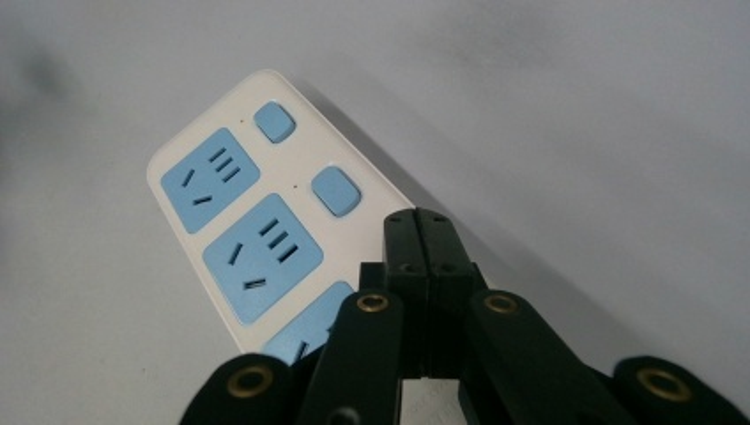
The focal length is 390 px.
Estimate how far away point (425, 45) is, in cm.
18.3
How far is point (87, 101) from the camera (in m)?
0.239
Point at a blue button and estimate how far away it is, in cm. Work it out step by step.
Position in the image: (340, 195)
Endpoints: (322, 202), (349, 179)
Size in the image = sqrt((349 - 322)^2 + (202 - 179)^2) = 35 px
Physical size ≈ 1.2 cm
Depth = focal length * physical size / size in the image = 390 * 1.2 / 35 = 13.4 cm
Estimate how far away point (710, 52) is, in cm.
14.4
